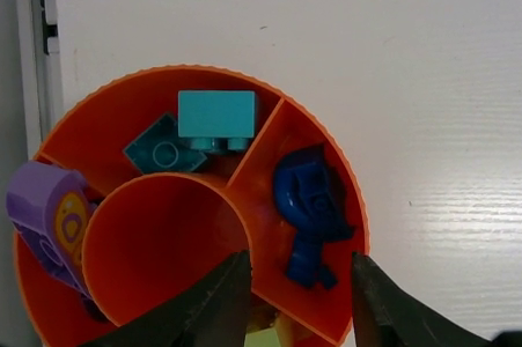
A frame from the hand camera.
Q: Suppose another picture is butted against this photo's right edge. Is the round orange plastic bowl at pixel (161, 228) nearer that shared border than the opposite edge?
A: No.
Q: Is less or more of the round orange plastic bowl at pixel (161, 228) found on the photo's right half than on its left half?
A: Less.
